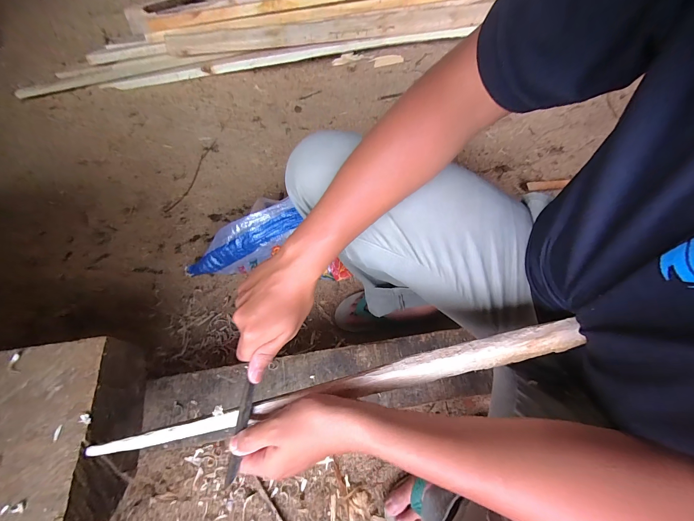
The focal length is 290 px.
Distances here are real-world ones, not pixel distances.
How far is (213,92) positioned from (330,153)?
112.6cm

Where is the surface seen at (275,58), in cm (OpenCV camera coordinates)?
(-28.7, -81.5, 117.9)

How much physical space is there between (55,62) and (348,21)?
1.261 m

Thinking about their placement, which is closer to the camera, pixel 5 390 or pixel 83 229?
pixel 5 390

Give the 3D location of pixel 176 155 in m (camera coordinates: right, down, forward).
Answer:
(-0.589, -0.365, 1.013)

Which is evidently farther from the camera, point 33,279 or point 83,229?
point 83,229

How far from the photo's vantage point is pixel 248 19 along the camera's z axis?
117.2 cm

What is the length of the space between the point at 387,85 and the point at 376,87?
4.1 centimetres

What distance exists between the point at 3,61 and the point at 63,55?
208 mm

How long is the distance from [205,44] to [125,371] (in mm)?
1278

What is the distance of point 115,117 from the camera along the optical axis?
1084 mm

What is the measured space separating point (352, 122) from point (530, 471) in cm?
111.2

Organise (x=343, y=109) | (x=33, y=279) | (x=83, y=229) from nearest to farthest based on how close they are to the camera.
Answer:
(x=33, y=279) → (x=83, y=229) → (x=343, y=109)

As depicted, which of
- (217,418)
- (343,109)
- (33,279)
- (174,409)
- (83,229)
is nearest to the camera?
(217,418)

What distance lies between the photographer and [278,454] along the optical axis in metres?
0.258

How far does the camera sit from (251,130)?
108.0 centimetres

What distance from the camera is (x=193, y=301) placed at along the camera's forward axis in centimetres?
71.1

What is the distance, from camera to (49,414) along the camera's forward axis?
0.329 metres

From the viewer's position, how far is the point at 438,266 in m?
0.395

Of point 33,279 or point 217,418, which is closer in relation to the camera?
point 217,418

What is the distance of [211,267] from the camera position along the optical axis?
674mm

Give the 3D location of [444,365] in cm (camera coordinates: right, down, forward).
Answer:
(10.2, 11.0, 30.7)

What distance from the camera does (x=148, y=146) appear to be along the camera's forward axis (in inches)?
40.12
